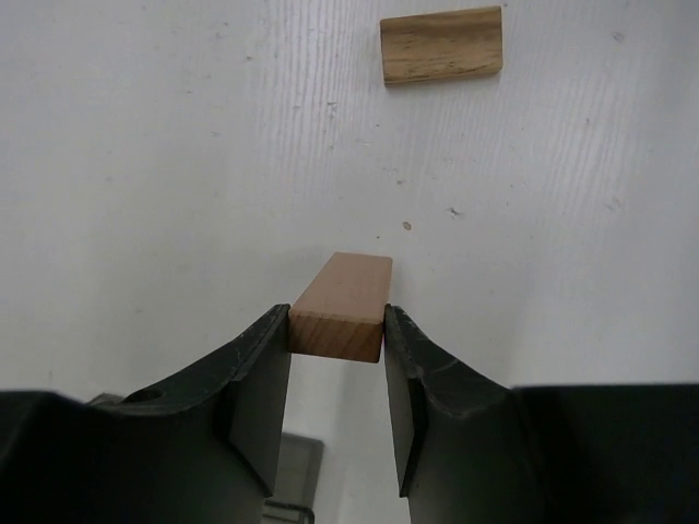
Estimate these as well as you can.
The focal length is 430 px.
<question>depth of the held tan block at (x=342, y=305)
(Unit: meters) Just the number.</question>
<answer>0.142</answer>
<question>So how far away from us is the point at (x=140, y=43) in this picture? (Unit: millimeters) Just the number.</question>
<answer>232</answer>
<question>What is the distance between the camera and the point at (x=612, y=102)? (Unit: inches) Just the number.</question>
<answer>8.7</answer>
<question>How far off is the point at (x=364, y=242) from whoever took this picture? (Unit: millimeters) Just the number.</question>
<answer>246</answer>
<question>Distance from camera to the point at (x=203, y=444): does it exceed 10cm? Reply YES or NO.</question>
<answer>NO</answer>
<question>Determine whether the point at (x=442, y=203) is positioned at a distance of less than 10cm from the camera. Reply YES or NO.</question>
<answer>NO</answer>
